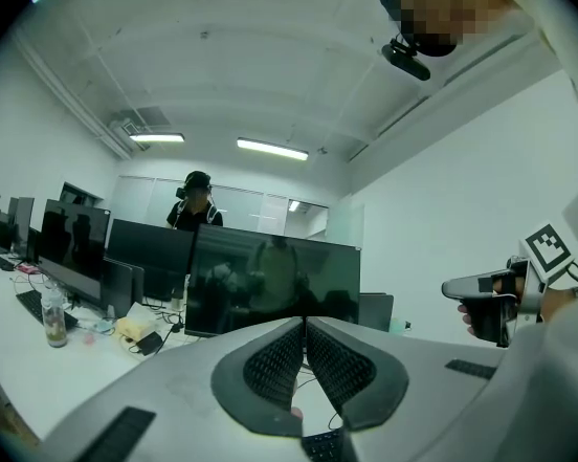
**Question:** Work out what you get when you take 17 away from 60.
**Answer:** 43

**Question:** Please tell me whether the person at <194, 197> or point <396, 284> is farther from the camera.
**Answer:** Point <396, 284>

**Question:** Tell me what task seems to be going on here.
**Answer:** People seem to be testing or recording with hand-held gripper devices at an office desk.

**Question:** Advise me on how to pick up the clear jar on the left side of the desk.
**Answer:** Grip its sides gently, keeping it upright.

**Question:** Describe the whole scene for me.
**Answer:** This is a bright white office with long desks holding several dark monitors, keyboards and loose cables. A person wearing dark headgear stands behind the screens, and a hand on the right holds a device with a black-and-white square marker. Dark gripper fingers reach in from the bottom of the view.

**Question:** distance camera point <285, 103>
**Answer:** 7.3 feet

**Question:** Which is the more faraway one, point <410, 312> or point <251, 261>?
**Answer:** Point <410, 312>

